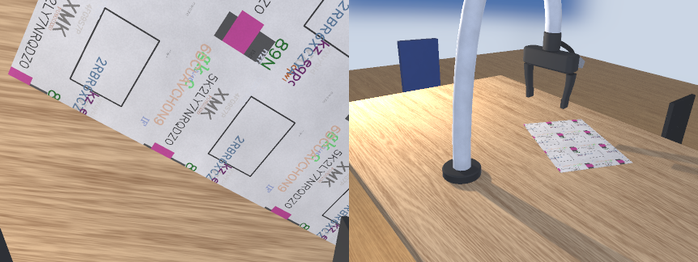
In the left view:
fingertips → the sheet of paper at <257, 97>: 4.6 inches
